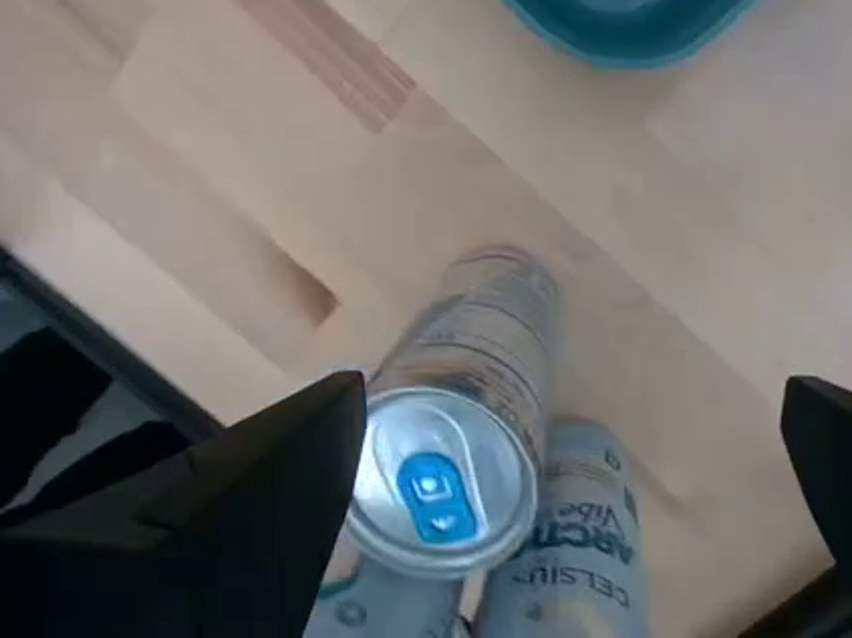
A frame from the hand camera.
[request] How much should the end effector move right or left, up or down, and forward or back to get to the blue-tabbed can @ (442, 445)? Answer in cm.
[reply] 2.6 cm left, then 3.0 cm down, then 2.7 cm forward
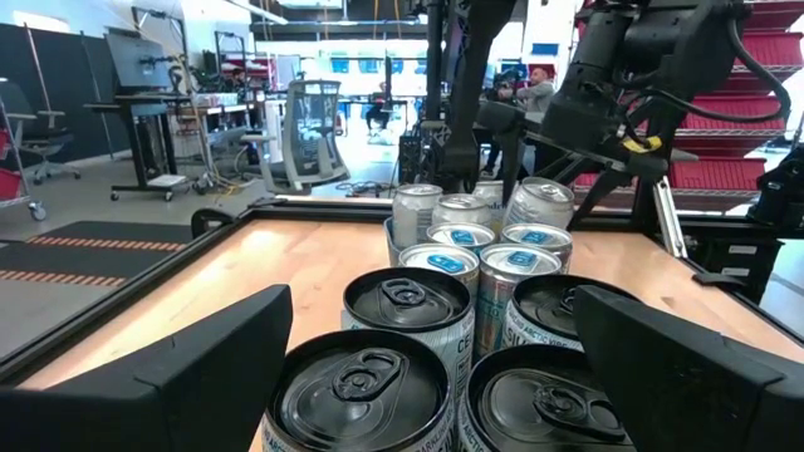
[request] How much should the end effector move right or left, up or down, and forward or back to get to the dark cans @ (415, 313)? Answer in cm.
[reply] 0.6 cm left, then 3.8 cm down, then 5.6 cm forward
